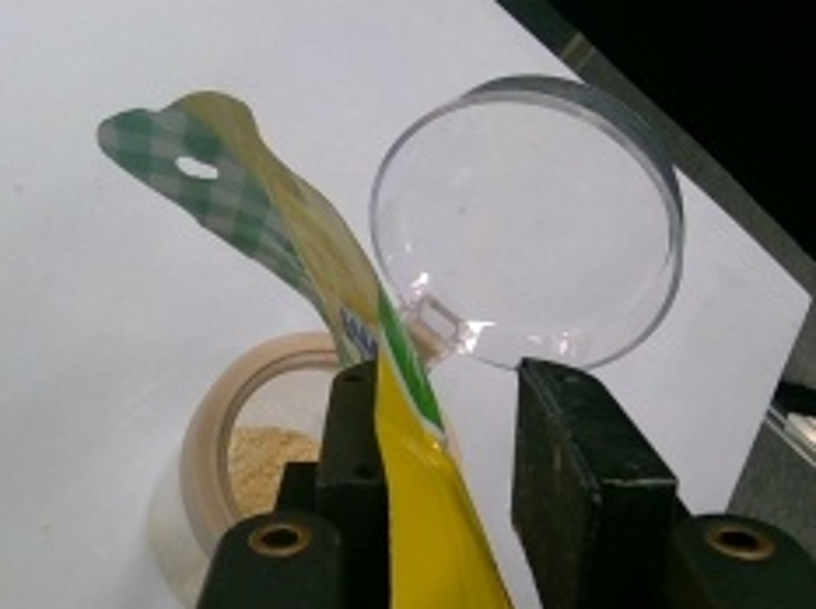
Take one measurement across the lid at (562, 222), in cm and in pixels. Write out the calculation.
Real span ≈ 7.7 cm
Edges: (369, 222), (681, 222)
Apparent span = 681 − 369 = 312 px
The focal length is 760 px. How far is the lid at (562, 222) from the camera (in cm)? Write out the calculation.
Distance from the camera = focal length × real span ÷ apparent span = 760 × 7.7 ÷ 312 = 18.8 cm
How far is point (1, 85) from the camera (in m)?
0.305
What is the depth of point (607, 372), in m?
0.381
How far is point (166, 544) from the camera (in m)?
0.275
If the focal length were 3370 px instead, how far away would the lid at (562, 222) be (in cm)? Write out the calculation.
Distance from the camera = focal length × real span ÷ apparent span = 3370 × 7.7 ÷ 312 = 83.2 cm
